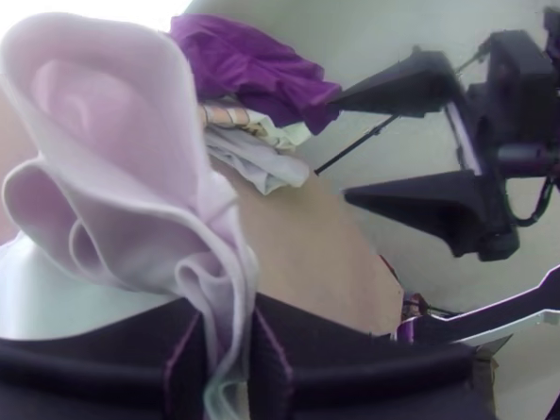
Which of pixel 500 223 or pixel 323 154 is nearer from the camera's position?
pixel 500 223

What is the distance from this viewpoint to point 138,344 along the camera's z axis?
51 millimetres

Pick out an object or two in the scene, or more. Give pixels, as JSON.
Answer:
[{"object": "t-shirt", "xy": [117, 152]}]

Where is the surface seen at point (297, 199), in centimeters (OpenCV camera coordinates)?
(3.1, -1.8, 56.0)

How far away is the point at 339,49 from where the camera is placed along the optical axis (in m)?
1.55

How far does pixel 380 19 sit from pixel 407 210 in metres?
1.60

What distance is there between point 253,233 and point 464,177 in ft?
1.05

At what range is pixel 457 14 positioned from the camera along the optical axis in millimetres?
1193

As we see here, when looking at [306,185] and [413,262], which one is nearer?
[306,185]

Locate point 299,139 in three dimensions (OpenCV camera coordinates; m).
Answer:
(0.033, -0.111, 0.504)

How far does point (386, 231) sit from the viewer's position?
195.6 centimetres

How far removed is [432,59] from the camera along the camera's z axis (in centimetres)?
20.2

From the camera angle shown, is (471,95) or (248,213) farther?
(248,213)

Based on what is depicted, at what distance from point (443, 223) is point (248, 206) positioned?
0.32m

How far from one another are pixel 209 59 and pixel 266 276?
29.4 cm

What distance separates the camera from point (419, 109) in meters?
0.23

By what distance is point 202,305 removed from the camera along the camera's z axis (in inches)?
3.42

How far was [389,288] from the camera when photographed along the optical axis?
0.66 meters
